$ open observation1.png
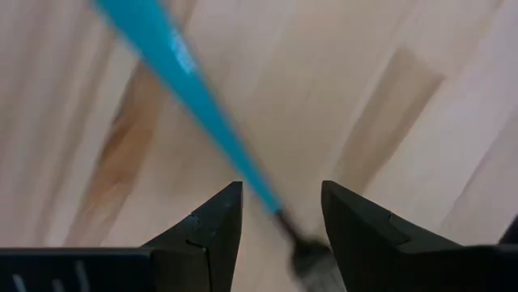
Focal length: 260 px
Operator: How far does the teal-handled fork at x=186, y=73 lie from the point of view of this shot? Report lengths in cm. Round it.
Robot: 10
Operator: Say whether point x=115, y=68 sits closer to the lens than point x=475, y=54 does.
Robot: yes
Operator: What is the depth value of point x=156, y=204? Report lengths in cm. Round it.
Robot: 11
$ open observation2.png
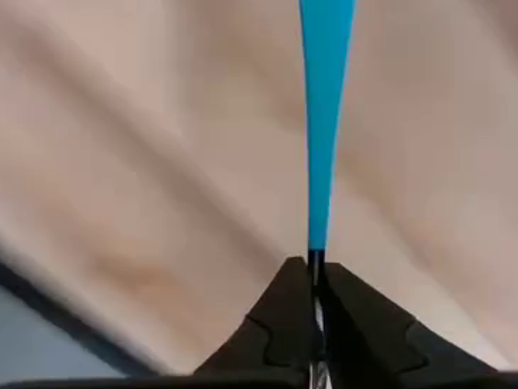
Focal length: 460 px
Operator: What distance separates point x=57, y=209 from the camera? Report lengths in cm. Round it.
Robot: 17
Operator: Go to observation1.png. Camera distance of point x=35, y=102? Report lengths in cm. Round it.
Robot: 9
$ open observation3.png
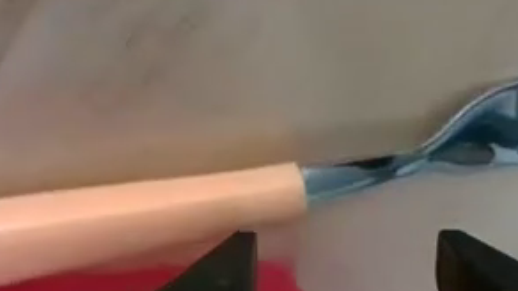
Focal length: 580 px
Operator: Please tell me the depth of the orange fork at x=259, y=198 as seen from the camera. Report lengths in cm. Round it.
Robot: 12
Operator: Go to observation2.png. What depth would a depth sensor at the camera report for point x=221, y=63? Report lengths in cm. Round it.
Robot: 12
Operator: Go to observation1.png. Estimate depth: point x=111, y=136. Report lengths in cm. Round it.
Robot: 10
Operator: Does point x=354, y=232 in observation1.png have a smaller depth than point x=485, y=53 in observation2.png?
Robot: yes
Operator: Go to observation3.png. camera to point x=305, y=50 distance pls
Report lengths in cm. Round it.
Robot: 10
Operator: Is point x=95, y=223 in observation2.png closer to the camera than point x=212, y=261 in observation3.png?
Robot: no
